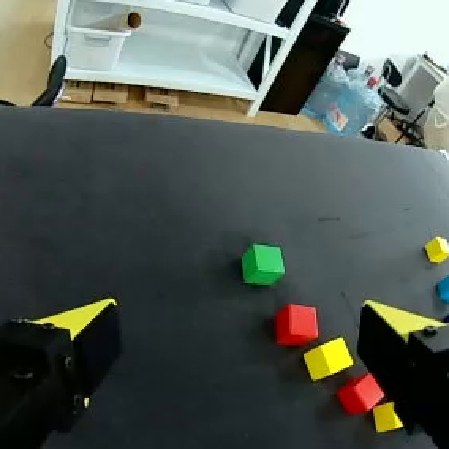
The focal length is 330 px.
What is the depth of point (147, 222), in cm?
32.5
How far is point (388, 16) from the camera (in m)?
2.236
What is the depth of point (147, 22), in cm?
173.3
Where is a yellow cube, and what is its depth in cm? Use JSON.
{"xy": [326, 359], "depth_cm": 26.4}
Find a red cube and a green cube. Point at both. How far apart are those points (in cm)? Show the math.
Red cube: at (294, 320), depth ≈ 28.2 cm
Green cube: at (263, 267), depth ≈ 30.8 cm
Difference across the image ≈ 5.2 cm
Depth difference = 30.8 - 28.2 = 2.6 cm
Straight-line distance = sqrt(difference across the image^2 + depth difference^2) = sqrt(5.2^2 + 2.6^2) = 5.8 cm
